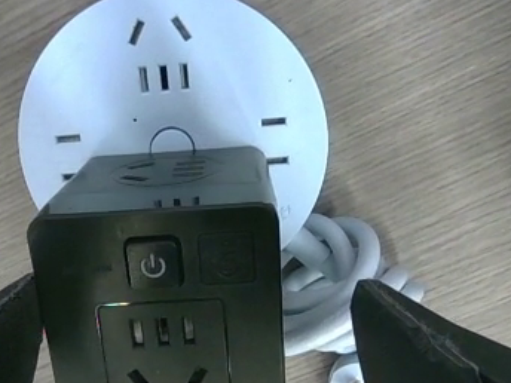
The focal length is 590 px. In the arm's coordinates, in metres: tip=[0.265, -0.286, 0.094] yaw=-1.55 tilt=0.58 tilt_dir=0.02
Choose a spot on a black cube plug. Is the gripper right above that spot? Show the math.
Black cube plug: pixel (161, 288)
Spot straight below the gripper: (203, 288)
Error right in the image ≈ -0.010 m
Error up in the image ≈ 0.006 m
Image right, in the arm's axes = (cos(yaw), sin(yaw)) = (cos(-1.55), sin(-1.55)) = (0.021, -1.000)
Image up, in the arm's axes = (-sin(yaw), cos(yaw)) = (1.000, 0.021)
Move = error right × image right + error up × image up = -0.010 × (0.021, -1.000) + 0.006 × (1.000, 0.021) = (0.006, 0.010) m
Goal = tip + move = (0.265, -0.286) + (0.006, 0.010) = (0.271, -0.276) m
Length of the move = √(0.006² + 0.010²) = 0.012 m
Lined up (within 0.02 m)? 0.012 < 0.02, so yes
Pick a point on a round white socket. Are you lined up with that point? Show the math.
Round white socket: pixel (171, 64)
Spot straight below the gripper: (203, 288)
Error right in the image ≈ -0.010 m
Error up in the image ≈ 0.053 m
Image right, in the arm's axes = (cos(yaw), sin(yaw)) = (cos(-1.55), sin(-1.55)) = (0.021, -1.000)
Image up, in the arm's axes = (-sin(yaw), cos(yaw)) = (1.000, 0.021)
Move = error right × image right + error up × image up = -0.010 × (0.021, -1.000) + 0.053 × (1.000, 0.021) = (0.053, 0.011) m
Goal = tip + move = (0.265, -0.286) + (0.053, 0.011) = (0.318, -0.275) m
Length of the move = √(0.053² + 0.011²) = 0.054 m
Lined up (within 0.02 m)? 0.054 ≥ 0.02, so no
